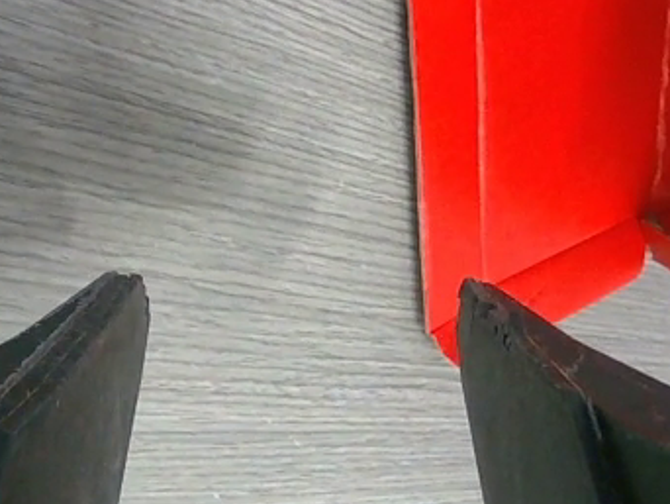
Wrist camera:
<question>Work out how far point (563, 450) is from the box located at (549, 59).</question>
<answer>Around 15.3 cm.</answer>
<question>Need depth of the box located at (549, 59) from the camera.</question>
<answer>Around 21.8 cm.</answer>
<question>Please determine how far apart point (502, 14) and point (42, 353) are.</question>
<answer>Around 15.1 cm.</answer>
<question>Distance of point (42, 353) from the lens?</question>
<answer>Around 10.2 cm.</answer>
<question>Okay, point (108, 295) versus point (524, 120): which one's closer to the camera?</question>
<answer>Point (108, 295).</answer>
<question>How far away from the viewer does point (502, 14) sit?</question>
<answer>Around 20.2 cm.</answer>
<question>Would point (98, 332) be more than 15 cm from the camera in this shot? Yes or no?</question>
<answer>No.</answer>
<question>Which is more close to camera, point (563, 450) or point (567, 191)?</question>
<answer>Point (563, 450).</answer>
